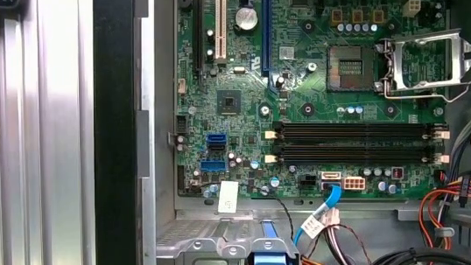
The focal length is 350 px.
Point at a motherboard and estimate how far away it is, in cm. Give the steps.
Pixel: (289, 113)
Opposite edges: (176, 84), (425, 84)
Size in the image = 425 - 176 = 249 px
Actual size: about 22.0 cm
Depth = focal length * actual size / size in the image = 350 * 22.0 / 249 = 30.9 cm
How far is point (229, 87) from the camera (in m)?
0.31
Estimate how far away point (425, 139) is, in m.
0.31
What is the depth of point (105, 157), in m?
0.16
